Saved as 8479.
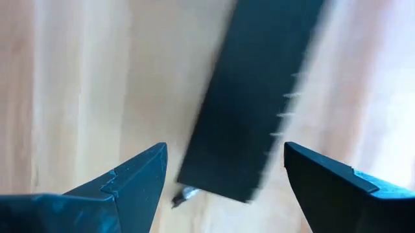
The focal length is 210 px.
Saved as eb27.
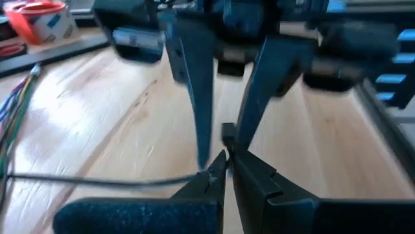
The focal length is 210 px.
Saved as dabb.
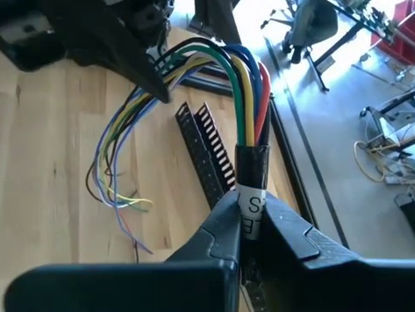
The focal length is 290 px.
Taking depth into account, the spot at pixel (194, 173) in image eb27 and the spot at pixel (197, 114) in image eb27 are 5.9 cm apart.
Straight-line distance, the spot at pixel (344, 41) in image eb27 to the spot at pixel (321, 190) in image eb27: 9.5 cm.
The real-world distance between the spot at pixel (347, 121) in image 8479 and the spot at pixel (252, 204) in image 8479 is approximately 11.3 cm.
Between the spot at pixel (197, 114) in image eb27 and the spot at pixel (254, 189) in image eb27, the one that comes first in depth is the spot at pixel (254, 189) in image eb27.
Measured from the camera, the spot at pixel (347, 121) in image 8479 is 17.9 cm away.
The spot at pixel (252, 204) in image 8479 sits 19.7 cm from the camera.
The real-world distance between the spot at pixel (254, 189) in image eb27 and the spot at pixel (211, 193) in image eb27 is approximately 1.6 cm.
